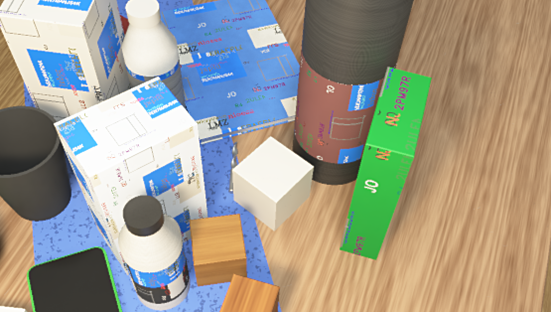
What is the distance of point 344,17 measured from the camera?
47.5 cm

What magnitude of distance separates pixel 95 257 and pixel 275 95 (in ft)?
0.887

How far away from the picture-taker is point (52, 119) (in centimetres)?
57.5

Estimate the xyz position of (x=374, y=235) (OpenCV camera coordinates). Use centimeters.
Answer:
(9.3, 7.5, 56.7)

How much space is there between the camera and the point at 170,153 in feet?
1.614

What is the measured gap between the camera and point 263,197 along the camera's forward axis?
586mm

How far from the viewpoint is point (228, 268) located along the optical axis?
1.837 ft

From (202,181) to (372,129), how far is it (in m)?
0.164

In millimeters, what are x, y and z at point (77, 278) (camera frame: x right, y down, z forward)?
(-183, 114, 573)

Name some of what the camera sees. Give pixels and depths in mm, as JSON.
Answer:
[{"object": "bottle", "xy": [154, 253], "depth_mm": 487}, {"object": "box", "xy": [385, 161], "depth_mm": 478}]

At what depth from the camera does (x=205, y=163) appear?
666 mm

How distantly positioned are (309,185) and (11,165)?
29.5 cm

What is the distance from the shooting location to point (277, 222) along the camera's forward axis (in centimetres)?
60.9

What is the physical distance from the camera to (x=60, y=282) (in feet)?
1.872
